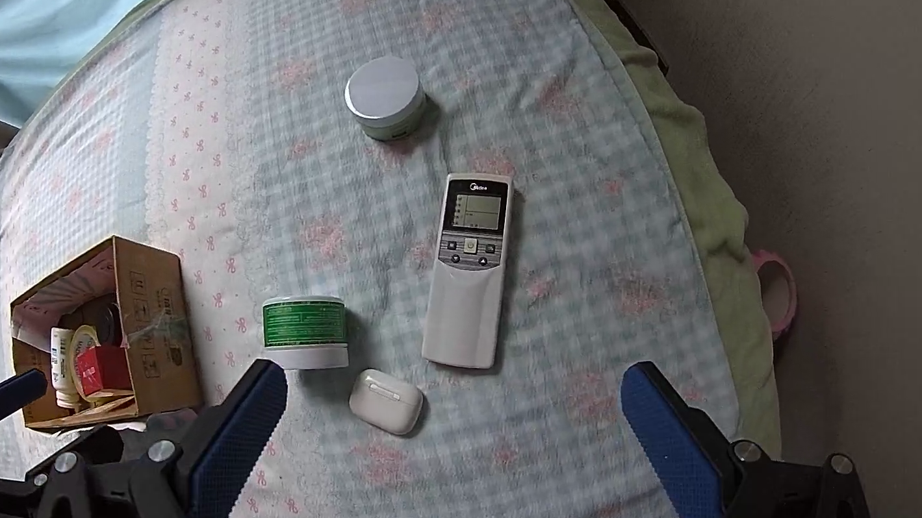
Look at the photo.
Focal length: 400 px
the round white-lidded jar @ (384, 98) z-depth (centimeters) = 34
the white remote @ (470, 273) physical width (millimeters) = 59
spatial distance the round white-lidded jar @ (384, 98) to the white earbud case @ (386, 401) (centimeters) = 27
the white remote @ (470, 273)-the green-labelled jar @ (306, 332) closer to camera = green-labelled jar
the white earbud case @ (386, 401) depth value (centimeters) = 32
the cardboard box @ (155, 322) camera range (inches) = 12
